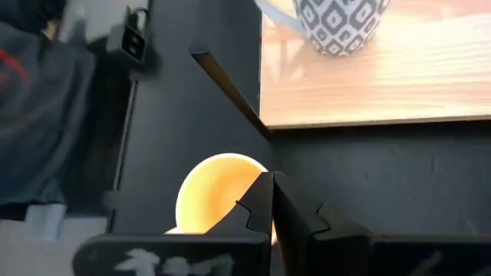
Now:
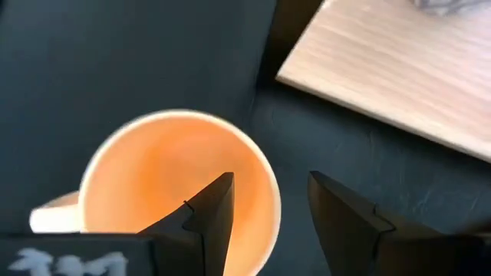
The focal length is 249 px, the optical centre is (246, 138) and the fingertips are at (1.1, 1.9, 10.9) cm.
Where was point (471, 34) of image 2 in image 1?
[374, 55]
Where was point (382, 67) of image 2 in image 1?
[326, 95]
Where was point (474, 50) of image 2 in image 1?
[381, 61]
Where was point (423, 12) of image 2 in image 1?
[337, 57]
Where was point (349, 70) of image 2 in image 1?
[306, 105]
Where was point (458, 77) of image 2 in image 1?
[380, 80]
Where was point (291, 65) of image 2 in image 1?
[270, 117]
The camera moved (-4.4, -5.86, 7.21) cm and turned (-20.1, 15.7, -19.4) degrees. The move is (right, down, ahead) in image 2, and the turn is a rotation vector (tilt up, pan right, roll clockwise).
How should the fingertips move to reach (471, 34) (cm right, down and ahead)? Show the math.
In image 1: (374, 55)
Lens distortion: small
Without the rotation = (374, 55) rotated by (20.1, -15.7, 19.4) degrees = (345, 2)
Disparity in x = 345 − 471 = -126 px
Pixels from centre = 345 − 246 = 99 px
Depth = (focal length × move right − pixels from centre × move ahead) ÷ disparity = (249 × (-4.4) − 99 × 7.21) ÷ (-126) = (-1095.6 − 713.79) ÷ (-126) = -1809.39 ÷ (-126) = 14.4 cm
Right of the camera ≈ 13.2 cm
Down from the camera ≈ -6.1 cm
From the fingertips = (right, down, depth) − fingertips = (13.2, -6.1, 14.4) − (1.1, 1.9, 10.9) = (12.1, -8.0, 3.5) cm
If I closed now, would that point be between the fingertips? no
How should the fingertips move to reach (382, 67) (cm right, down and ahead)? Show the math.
In image 1: (326, 95)
Lens distortion: small
Without the rotation = (326, 95) rotated by (20.1, -15.7, 19.4) degrees = (286, 23)
Disparity in x = 286 − 382 = -96 px
Pixels from centre = 286 − 246 = 40 px
Depth = (focal length × move right − pixels from centre × move ahead) ÷ disparity = (249 × (-4.4) − 40 × 7.21) ÷ (-96) = (-1095.6 − 288.4) ÷ (-96) = -1384 ÷ (-96) = 14.4 cm
Right of the camera = (x − centre x) × depth ÷ focal length = (382 − 246) × 14.4 ÷ 249 = 7.9 cm
Down from the camera = (y − centre y) × depth ÷ focal length = (67 − 138) × 14.4 ÷ 249 = -4.1 cm
From the fingertips = (right, down, depth) − fingertips = (7.9, -4.1, 14.4) − (1.1, 1.9, 10.9) = (6.8, -6.0, 3.5) cm
If I closed now, would that point be between the fingertips? no
